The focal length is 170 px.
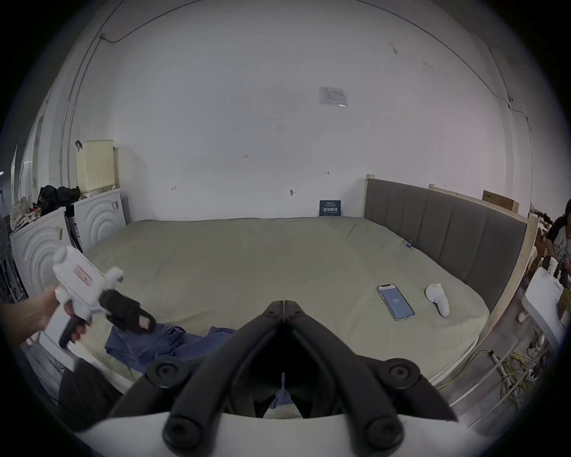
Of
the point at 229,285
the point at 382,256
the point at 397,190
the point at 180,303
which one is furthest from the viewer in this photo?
the point at 397,190

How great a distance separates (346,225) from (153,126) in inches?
69.41

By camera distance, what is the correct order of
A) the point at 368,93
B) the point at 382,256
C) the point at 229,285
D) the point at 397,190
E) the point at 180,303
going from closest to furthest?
the point at 180,303
the point at 229,285
the point at 382,256
the point at 397,190
the point at 368,93

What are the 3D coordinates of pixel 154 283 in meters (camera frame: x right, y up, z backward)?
(-0.466, -0.195, -0.461)

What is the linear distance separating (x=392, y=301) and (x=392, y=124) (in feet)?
4.795

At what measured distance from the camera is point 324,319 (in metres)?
0.382

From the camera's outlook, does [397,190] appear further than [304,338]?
Yes

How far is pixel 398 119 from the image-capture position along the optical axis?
3.548 feet

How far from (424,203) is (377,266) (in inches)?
15.02

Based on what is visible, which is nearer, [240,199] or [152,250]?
[152,250]

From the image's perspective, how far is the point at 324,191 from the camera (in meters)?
1.285

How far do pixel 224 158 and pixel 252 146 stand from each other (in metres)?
0.233

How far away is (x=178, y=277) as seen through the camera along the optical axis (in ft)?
1.683

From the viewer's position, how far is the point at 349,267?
0.594 m

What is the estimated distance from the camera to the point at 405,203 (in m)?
0.739

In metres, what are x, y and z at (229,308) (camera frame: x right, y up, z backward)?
(-0.153, -0.217, -0.412)

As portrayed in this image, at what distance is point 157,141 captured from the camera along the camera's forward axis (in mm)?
1039

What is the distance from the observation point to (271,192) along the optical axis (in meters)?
1.266

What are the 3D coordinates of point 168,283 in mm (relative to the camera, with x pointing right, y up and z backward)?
(-406, -190, -476)

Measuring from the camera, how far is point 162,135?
40.40 inches

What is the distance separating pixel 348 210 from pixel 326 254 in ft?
2.567

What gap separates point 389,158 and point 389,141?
0.524 feet
